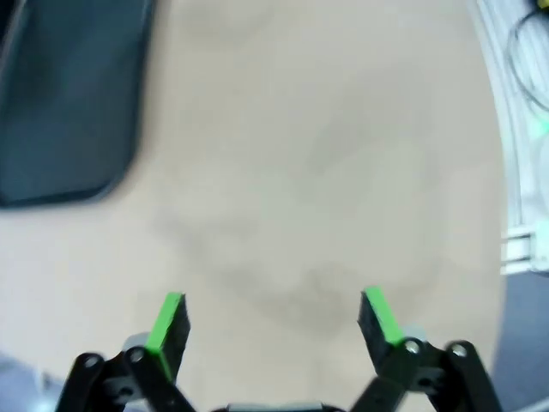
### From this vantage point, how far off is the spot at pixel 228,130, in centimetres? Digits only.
22.7

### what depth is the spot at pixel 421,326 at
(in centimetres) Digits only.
20.5

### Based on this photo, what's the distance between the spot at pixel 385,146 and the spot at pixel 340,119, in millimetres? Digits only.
37

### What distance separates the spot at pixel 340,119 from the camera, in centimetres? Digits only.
21.4

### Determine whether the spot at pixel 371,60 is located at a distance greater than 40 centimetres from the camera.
no

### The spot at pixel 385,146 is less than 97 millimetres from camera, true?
no

